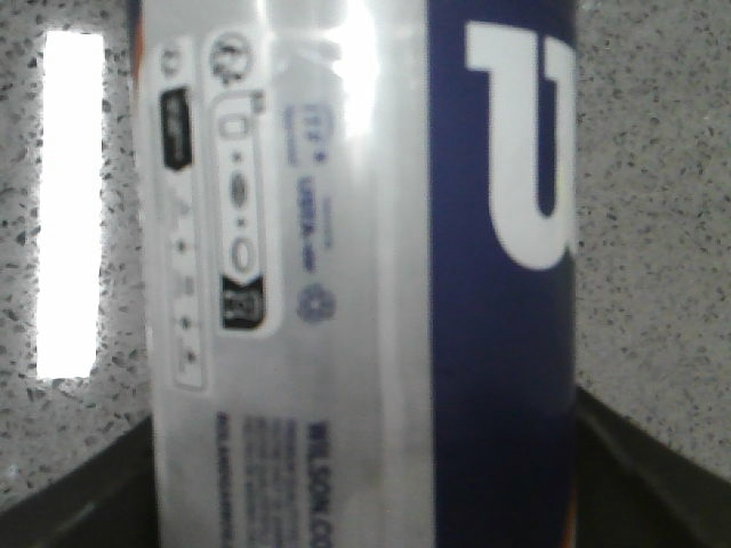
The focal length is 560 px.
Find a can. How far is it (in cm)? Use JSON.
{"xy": [355, 275], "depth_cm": 6.5}
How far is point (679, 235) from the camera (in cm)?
19.8
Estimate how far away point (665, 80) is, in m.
0.20
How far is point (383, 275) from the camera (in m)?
0.07
